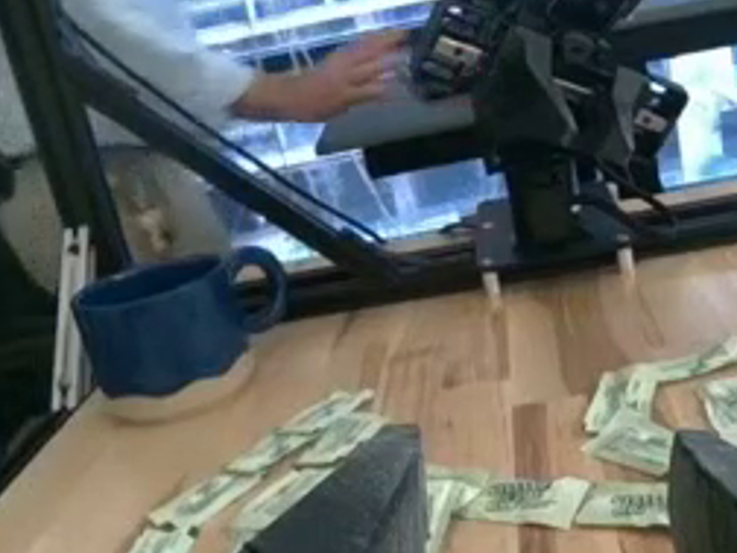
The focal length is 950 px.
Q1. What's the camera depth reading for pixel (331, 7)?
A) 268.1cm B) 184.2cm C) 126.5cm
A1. A

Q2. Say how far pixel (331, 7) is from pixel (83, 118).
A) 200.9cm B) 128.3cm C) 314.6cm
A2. A

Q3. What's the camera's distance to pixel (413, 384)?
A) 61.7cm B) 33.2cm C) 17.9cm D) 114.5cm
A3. A

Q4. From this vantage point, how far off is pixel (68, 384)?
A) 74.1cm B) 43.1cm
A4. A

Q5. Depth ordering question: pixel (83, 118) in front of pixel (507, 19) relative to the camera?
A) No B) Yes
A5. A

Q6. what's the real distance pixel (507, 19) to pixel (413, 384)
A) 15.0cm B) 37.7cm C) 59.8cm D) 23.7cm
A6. D

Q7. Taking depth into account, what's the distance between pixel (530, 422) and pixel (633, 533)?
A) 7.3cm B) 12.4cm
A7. B

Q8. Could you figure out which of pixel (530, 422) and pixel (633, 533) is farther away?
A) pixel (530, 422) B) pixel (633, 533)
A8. A

